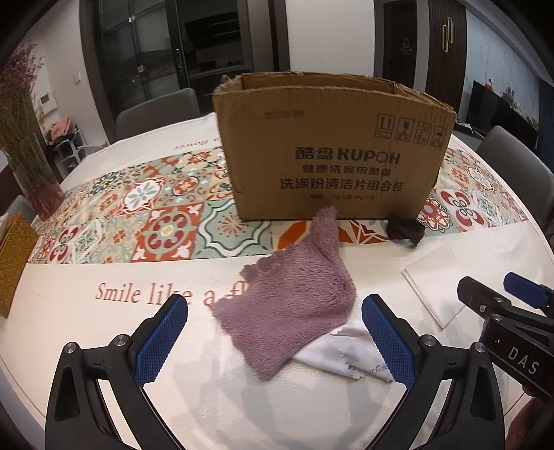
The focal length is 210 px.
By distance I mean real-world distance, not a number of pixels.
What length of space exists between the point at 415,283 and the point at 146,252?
315 mm

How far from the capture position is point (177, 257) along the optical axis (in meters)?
0.228

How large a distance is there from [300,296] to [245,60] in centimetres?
176.1

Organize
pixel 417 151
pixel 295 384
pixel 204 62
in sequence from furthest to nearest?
pixel 204 62 > pixel 417 151 > pixel 295 384

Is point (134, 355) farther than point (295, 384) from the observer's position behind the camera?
No

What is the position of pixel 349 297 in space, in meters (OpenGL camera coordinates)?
(0.059, -0.049, -0.157)

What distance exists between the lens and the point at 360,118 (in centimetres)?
14.8

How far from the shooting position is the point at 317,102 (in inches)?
5.60

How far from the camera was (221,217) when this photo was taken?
0.266m

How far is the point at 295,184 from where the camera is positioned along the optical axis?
208 mm

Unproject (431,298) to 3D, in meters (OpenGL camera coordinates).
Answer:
(0.161, -0.064, -0.168)

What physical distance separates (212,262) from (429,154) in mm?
255

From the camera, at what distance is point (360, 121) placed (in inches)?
5.90

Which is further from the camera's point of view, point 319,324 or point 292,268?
point 292,268

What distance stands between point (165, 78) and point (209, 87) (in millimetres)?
1835

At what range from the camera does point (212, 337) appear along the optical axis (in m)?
0.166

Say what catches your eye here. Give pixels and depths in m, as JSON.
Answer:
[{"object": "purple cloth", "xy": [289, 304], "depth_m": 0.169}]

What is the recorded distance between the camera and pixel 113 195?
0.344 metres
